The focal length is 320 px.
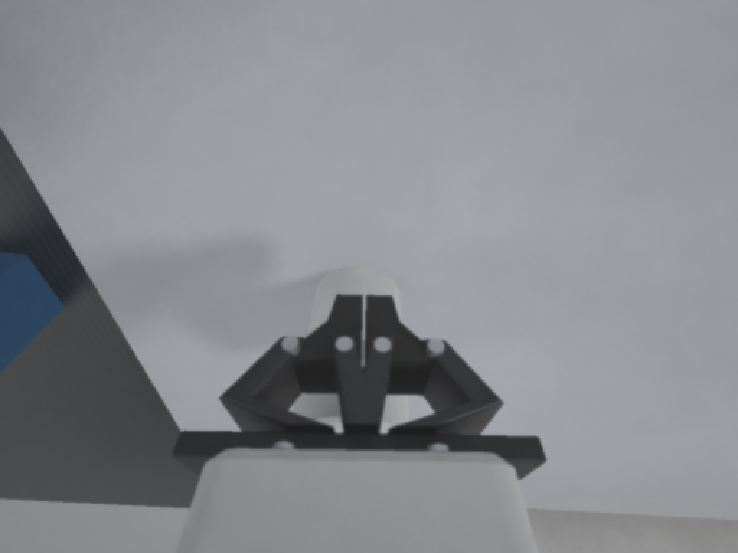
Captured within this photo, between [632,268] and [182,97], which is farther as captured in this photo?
[632,268]

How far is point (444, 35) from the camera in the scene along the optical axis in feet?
0.36

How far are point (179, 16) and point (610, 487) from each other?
2.107ft

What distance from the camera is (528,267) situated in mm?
177

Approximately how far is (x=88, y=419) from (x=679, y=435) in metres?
2.87

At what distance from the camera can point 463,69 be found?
0.378ft

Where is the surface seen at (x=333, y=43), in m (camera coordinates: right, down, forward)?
(-0.012, -0.081, 0.111)

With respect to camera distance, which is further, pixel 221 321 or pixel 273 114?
pixel 221 321

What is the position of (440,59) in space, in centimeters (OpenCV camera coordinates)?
(2.5, -7.7, 11.3)

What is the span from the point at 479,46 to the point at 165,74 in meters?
0.11

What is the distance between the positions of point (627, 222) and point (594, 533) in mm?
688

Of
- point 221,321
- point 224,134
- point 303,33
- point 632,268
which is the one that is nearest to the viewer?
point 303,33

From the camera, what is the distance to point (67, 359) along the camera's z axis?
160.3 cm

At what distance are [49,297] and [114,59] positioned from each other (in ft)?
5.39

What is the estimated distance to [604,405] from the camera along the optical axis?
283 millimetres

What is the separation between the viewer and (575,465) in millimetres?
386

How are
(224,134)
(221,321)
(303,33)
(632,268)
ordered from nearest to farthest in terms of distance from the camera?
1. (303,33)
2. (224,134)
3. (632,268)
4. (221,321)

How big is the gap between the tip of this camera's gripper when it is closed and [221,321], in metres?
0.14

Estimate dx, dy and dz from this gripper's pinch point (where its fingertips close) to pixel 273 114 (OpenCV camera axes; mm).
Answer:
(-36, -78, 12)

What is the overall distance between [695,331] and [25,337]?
178.3 centimetres

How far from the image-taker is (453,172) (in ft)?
0.46

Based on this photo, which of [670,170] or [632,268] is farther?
[632,268]

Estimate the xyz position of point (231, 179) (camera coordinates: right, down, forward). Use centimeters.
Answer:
(-6.2, -4.4, 14.5)

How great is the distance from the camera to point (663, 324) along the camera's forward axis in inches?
8.20

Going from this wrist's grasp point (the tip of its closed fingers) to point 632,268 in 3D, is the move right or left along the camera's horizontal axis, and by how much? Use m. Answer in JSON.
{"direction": "right", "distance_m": 0.147}

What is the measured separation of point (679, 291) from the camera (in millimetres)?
188
